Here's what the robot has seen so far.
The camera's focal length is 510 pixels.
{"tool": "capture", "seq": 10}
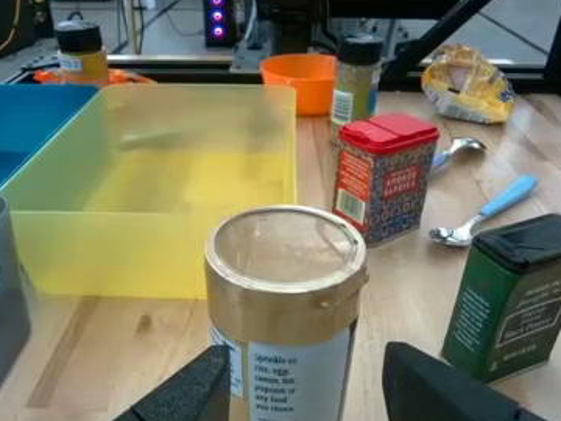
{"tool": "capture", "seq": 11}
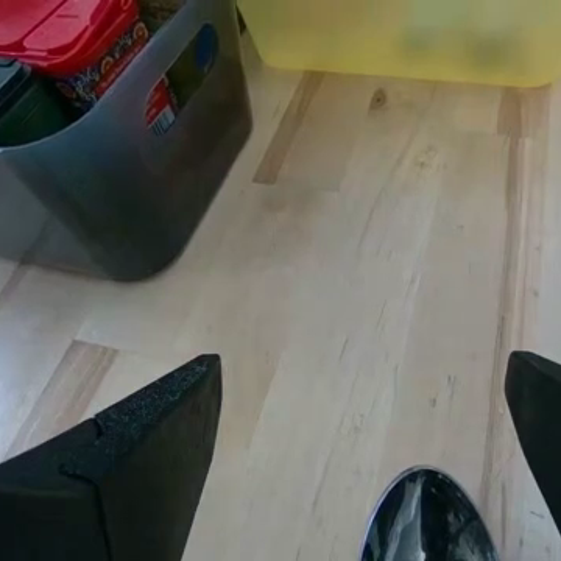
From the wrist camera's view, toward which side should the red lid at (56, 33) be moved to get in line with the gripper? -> right
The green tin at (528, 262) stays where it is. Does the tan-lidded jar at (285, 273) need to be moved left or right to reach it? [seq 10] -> right
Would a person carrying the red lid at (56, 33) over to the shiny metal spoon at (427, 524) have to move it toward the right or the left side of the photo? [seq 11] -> right
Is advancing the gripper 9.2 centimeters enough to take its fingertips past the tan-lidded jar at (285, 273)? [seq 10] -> Yep.
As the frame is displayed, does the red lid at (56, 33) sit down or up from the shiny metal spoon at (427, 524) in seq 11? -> up
